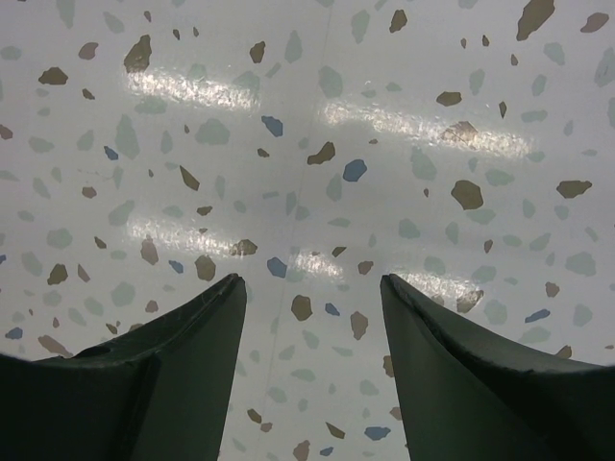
Please tell me the depth of the point at (487, 19) as seen from the camera. Measure in centimeters. Number only.
20.8
Does the camera see the point at (43, 354) at a greater distance than the point at (235, 187)?
Yep
Depth reading at the point at (563, 252)? Measure in centimeters. Number only.
23.6
